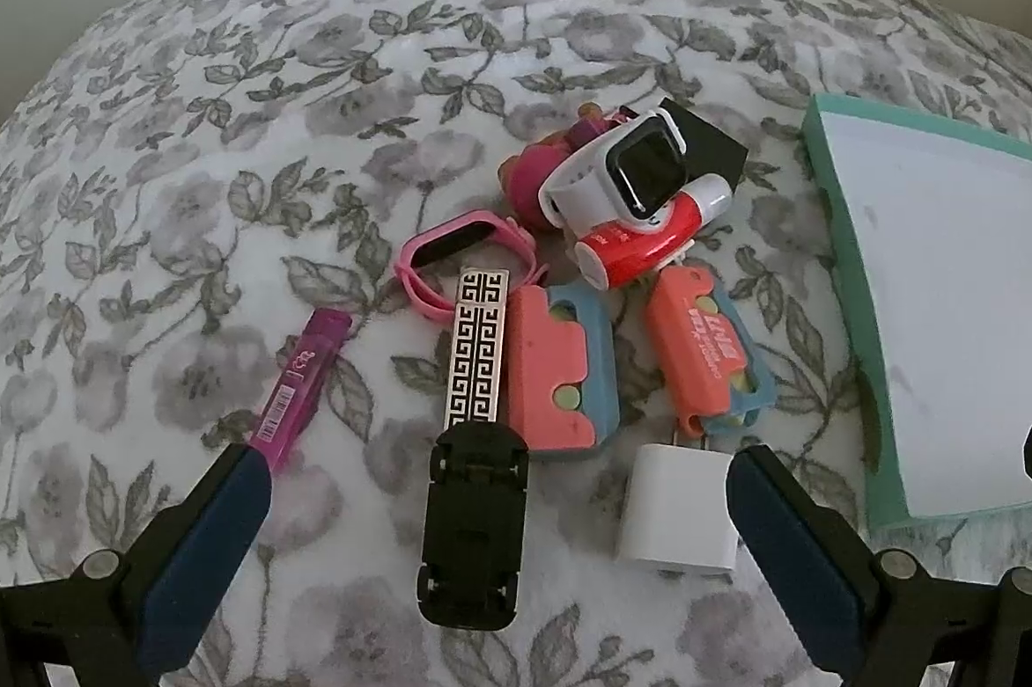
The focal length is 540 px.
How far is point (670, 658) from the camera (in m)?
0.158
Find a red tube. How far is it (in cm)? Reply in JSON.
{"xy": [639, 241], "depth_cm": 20.0}
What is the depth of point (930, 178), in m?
0.247
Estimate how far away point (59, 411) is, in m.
0.237
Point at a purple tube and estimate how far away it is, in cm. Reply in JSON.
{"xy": [302, 379], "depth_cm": 22.2}
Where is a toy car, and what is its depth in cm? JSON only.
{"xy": [474, 527], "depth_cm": 16.9}
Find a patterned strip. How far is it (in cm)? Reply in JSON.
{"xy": [476, 361], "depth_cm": 20.6}
